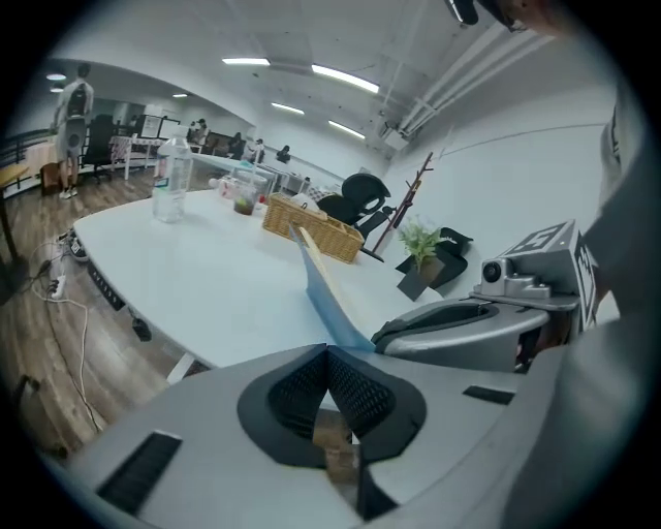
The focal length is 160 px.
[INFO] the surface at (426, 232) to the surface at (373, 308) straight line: 30.5 centimeters
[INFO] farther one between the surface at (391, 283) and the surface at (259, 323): the surface at (391, 283)
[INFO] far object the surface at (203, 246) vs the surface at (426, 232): the surface at (426, 232)
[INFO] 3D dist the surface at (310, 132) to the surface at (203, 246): 616.5 centimeters
